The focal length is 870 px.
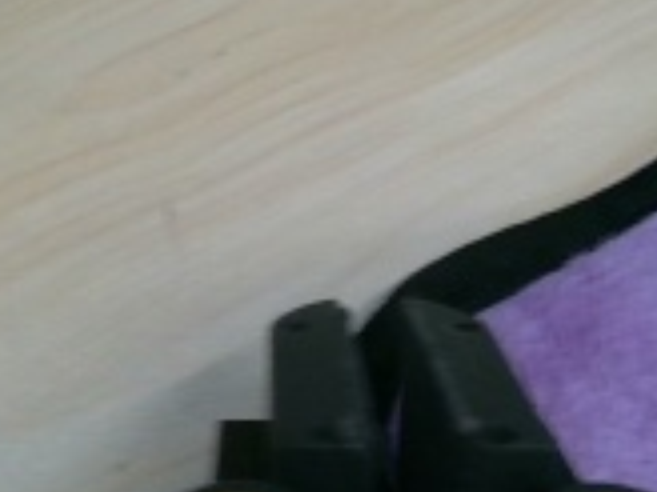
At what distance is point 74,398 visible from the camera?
118mm

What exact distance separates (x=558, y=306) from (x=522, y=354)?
0.035ft

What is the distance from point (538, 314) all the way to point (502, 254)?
2.1cm

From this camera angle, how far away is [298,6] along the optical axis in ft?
0.524

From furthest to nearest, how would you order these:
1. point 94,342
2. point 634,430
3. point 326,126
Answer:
1. point 326,126
2. point 94,342
3. point 634,430

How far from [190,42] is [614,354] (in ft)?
0.294

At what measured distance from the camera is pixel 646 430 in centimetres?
9.9

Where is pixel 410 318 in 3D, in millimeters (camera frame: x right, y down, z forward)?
(9, 8, 95)

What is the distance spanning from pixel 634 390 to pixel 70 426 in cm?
7.3

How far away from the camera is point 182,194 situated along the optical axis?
5.40 inches

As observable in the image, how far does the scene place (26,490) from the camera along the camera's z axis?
111 millimetres

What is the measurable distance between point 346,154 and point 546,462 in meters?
0.078

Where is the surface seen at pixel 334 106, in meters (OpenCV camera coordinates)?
(0.001, -0.023, 0.148)

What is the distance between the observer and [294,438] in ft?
0.245

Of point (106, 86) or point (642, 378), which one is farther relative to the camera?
point (106, 86)

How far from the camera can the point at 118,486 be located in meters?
0.112

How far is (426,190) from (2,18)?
3.21 inches

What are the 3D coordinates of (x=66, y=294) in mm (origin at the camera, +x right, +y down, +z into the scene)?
(-39, 7, 127)

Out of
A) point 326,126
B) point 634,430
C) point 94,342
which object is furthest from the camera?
point 326,126

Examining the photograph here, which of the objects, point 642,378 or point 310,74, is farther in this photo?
point 310,74

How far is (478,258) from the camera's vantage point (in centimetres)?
12.6

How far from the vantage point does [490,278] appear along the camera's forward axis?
118mm
